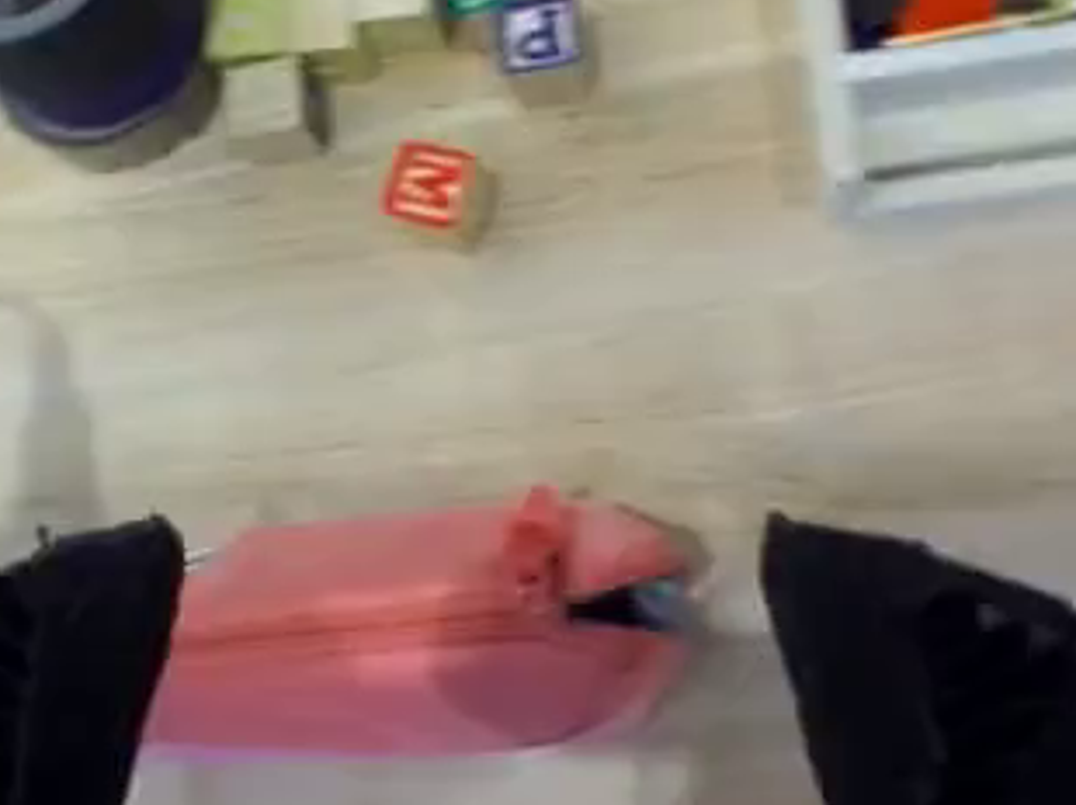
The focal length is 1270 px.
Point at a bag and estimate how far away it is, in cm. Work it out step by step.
Location: (442, 633)
Opposite edges: (407, 519), (421, 754)
Size in pixels = √((421 − 407)² + (754 − 519)²) = 235 px
Actual size ≈ 7.5 cm
Depth = focal length × actual size ÷ size in pixels = 1270 × 7.5 ÷ 235 = 40.5 cm
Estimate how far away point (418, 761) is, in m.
0.463
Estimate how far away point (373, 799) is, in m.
0.463
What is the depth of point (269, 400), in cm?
49.9
